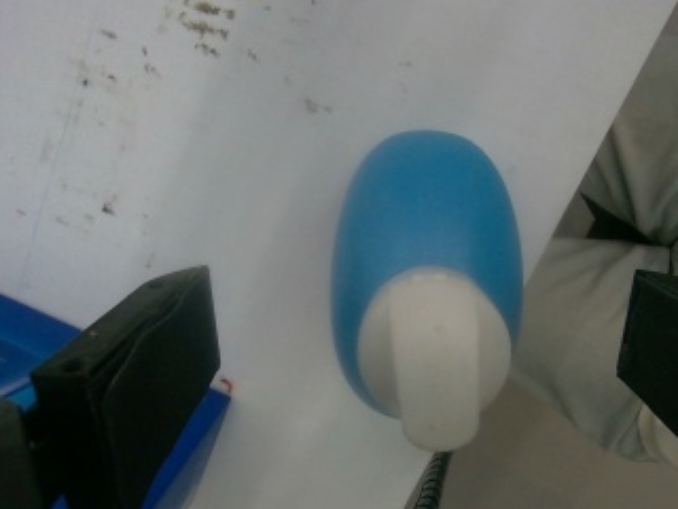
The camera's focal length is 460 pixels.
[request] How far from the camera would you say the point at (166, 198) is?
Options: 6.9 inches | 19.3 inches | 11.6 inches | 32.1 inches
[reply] 11.6 inches
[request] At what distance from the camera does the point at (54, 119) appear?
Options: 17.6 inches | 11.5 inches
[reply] 11.5 inches
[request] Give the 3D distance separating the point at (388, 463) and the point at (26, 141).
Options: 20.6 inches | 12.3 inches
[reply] 12.3 inches
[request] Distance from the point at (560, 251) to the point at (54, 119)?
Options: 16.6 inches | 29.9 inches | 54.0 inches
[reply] 16.6 inches
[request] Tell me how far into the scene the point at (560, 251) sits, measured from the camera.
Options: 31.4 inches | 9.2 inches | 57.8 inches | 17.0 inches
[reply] 17.0 inches
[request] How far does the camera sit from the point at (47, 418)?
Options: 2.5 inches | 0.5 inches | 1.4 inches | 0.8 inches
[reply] 2.5 inches
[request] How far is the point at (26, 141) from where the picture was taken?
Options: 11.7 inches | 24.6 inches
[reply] 11.7 inches
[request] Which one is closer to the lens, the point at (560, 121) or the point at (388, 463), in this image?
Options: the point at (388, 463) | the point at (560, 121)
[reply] the point at (560, 121)
